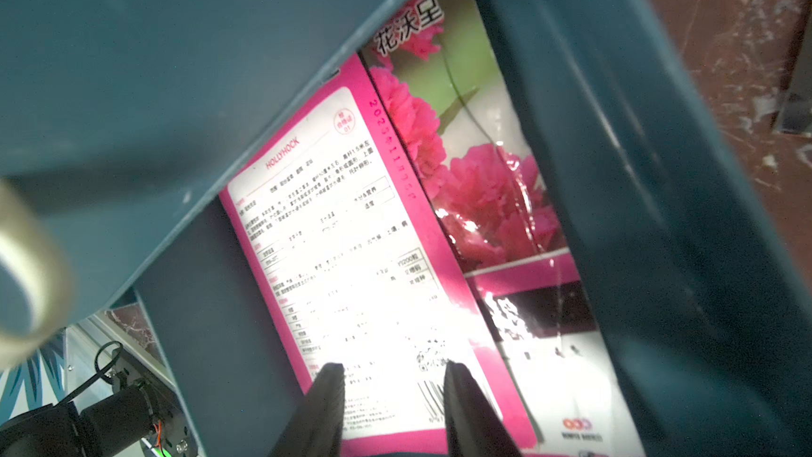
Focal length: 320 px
Q1. what move, relative to the hand itself, reaches the white top handle at (14,222)
[A] right: 5.4 centimeters, down: 6.5 centimeters and back: 2.4 centimeters
[B] right: 5.4 centimeters, up: 6.5 centimeters and back: 2.4 centimeters
[C] left: 5.4 centimeters, up: 6.5 centimeters and back: 2.4 centimeters
[D] left: 5.4 centimeters, down: 6.5 centimeters and back: 2.4 centimeters
A1. [C]

